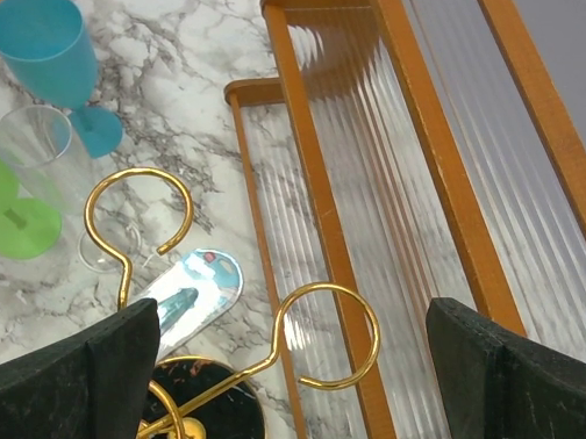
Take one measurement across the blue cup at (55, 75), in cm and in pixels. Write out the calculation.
Actual size: about 7.0 cm
Edge pixels: (33, 92), (92, 49)
Apparent size = sqrt((92 - 33)^2 + (92 - 49)^2) = 73 px
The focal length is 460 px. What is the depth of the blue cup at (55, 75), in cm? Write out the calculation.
Depth = focal length * actual size / apparent size = 460 * 7.0 / 73 = 44.1 cm
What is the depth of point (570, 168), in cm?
28.3
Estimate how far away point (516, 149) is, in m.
0.295
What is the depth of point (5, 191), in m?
0.400
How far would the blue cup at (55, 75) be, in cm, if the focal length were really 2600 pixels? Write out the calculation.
Depth = focal length * actual size / apparent size = 2600 * 7.0 / 73 = 249.3 cm
